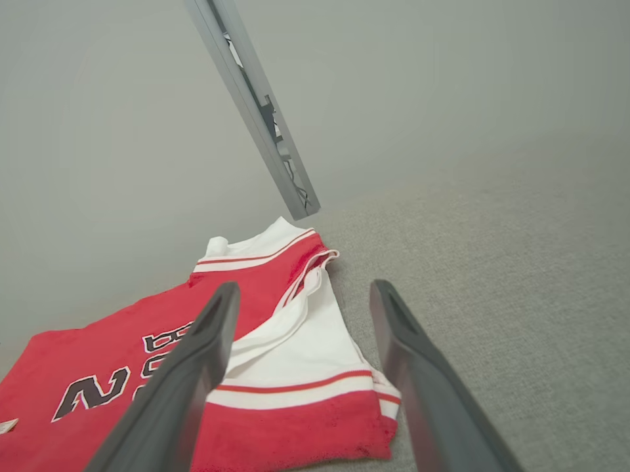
**Question:** Can you tell if the surface at (18,71) is more than 400 millimeters away from the camera? Answer yes or no.
**Answer:** yes

**Question:** Can you tell if the surface at (608,299) is more than 300 millimeters away from the camera? Answer yes or no.
**Answer:** no

**Question:** Can you tell if the surface at (413,42) is more than 400 millimeters away from the camera? Answer yes or no.
**Answer:** yes

**Question:** Can you tell if the surface at (282,443) is more than 120 millimeters away from the camera? Answer yes or no.
**Answer:** yes

